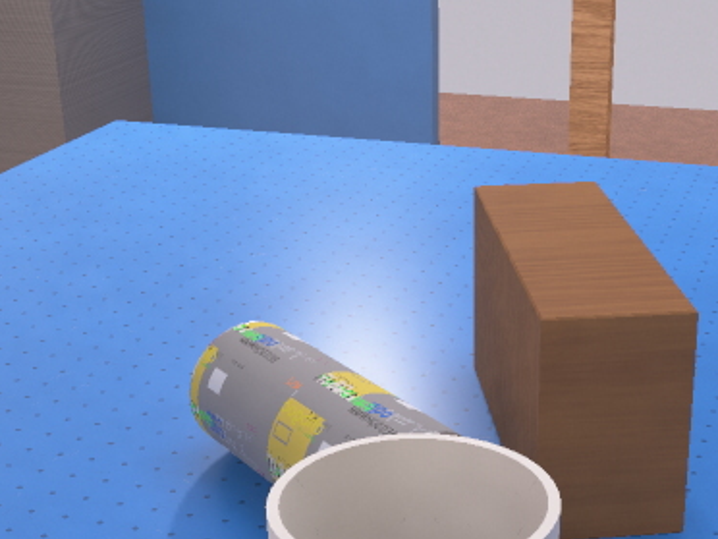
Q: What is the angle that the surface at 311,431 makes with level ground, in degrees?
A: 49°.
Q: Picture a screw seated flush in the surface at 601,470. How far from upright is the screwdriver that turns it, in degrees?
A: 90°.
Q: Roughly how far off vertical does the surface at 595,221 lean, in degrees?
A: 90°.
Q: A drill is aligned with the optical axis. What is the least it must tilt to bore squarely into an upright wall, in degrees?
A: 20°.
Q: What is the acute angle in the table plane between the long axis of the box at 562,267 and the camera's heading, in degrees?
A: 3°.
